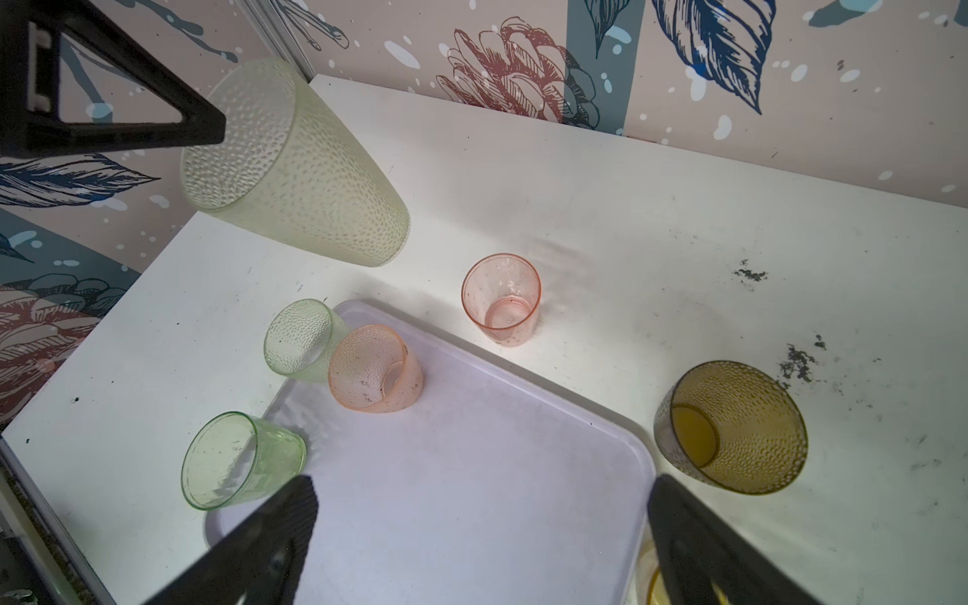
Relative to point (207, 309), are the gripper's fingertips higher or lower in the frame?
The gripper's fingertips are lower in the frame.
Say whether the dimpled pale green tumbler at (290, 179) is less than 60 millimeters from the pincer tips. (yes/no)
No
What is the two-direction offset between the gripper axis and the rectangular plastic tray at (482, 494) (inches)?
It's 0.1 inches right and 8.1 inches down.
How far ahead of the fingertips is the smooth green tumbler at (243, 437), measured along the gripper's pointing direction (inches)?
About 7.6 inches along the axis.
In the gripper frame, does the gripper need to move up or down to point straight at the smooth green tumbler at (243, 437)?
Move down.
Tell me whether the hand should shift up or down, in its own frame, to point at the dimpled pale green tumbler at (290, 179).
Move the gripper up.
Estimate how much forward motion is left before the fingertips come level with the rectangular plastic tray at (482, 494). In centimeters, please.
The rectangular plastic tray at (482, 494): 14.2 centimeters.
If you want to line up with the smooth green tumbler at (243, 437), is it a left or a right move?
Left, no doubt.
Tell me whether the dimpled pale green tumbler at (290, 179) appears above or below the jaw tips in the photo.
In the photo, the dimpled pale green tumbler at (290, 179) is above the jaw tips.
